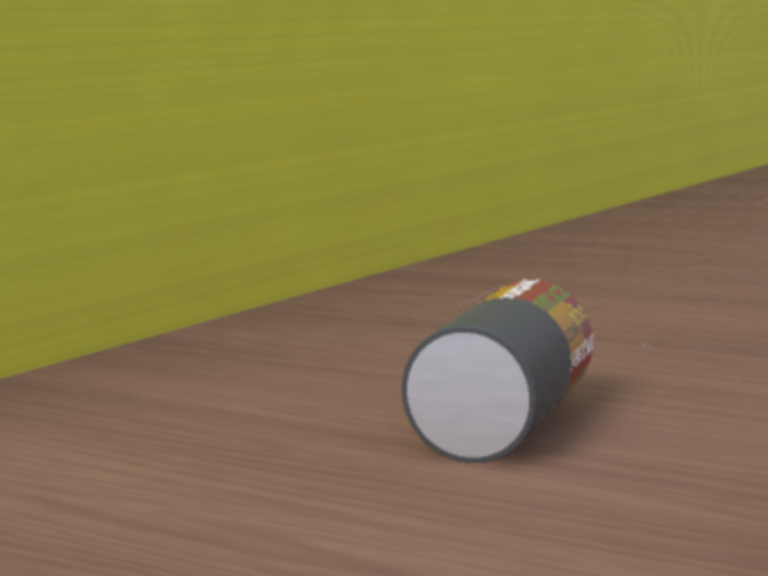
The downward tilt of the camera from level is 10 degrees.
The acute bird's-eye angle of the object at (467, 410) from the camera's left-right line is 69 degrees.
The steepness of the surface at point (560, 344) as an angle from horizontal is 69 degrees.
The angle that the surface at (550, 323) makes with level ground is 49 degrees.
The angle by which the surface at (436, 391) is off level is 90 degrees.
